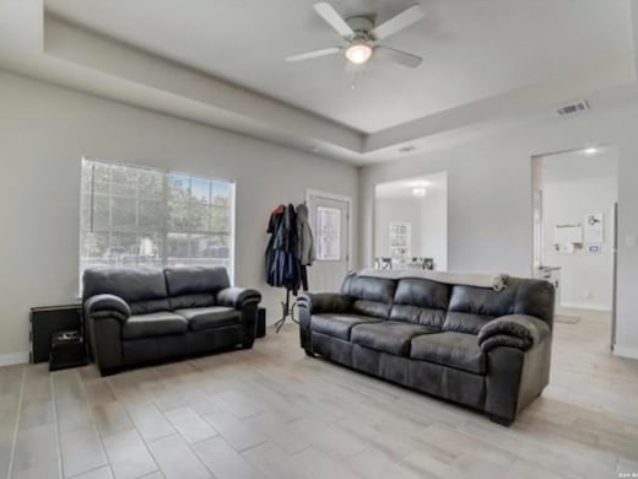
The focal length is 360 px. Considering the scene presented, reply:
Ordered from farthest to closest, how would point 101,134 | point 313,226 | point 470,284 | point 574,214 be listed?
point 574,214 → point 313,226 → point 101,134 → point 470,284

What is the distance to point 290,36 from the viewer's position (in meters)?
3.21

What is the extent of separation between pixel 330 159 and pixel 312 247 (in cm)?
183

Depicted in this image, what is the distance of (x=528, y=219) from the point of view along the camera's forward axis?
474 cm

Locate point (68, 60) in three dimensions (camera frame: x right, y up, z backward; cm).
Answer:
(-220, 157, -317)

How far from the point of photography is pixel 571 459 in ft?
6.43

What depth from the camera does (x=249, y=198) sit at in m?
5.25

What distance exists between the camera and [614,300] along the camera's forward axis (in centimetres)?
413

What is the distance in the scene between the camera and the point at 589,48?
3.27 m

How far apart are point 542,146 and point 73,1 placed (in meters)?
5.19

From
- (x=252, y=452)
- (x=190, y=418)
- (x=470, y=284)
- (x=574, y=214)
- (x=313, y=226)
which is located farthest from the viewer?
(x=574, y=214)

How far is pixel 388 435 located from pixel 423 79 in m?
3.53

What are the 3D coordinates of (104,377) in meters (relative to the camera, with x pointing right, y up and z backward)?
(-1.88, -1.21, -3.17)

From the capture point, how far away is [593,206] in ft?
24.1

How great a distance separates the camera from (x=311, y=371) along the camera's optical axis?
340 cm

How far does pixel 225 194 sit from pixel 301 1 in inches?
114

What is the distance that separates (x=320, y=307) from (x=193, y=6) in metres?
2.96

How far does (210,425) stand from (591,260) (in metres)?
8.16

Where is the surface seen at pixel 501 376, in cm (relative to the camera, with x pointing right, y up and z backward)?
(121, -91, -236)

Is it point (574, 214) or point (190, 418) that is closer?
point (190, 418)

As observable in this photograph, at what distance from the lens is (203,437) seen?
2177 millimetres

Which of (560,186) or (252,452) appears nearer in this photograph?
(252,452)

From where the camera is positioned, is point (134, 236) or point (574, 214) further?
point (574, 214)
